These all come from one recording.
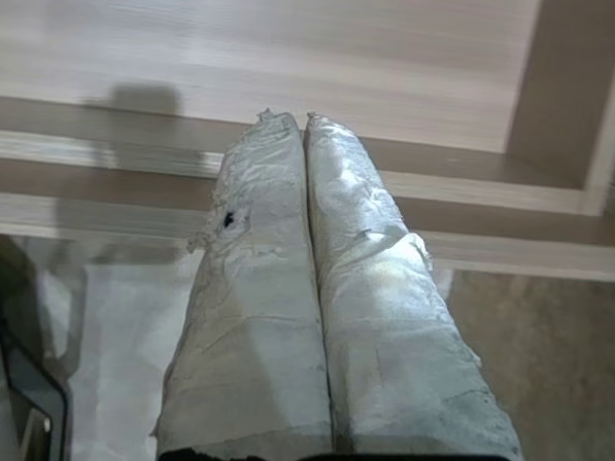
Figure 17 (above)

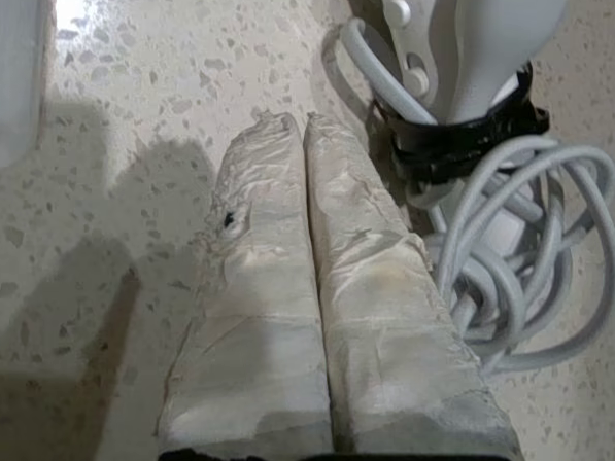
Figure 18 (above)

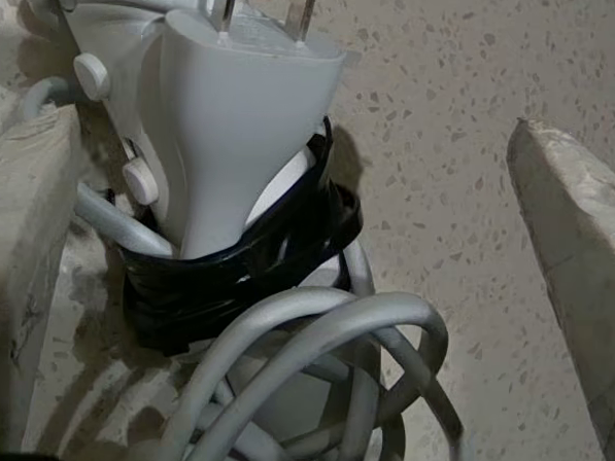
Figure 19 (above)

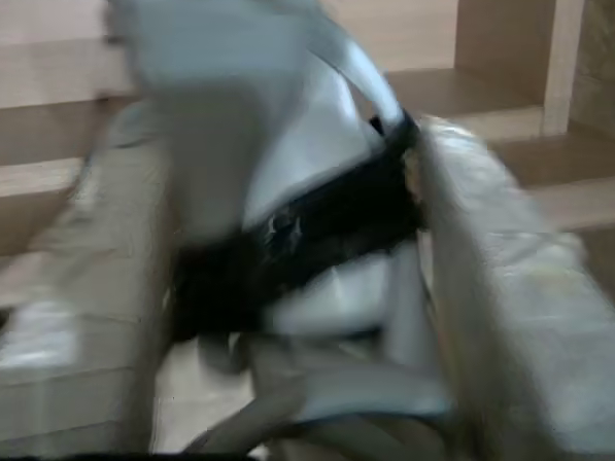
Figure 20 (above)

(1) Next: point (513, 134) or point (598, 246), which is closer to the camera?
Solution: point (513, 134)
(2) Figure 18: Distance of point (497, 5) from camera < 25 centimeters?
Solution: yes
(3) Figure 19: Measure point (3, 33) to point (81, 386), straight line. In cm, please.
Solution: 7.8
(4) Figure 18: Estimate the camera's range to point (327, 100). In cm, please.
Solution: 21.9
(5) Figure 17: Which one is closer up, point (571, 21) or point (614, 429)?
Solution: point (571, 21)
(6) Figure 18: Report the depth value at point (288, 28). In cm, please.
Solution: 21.2
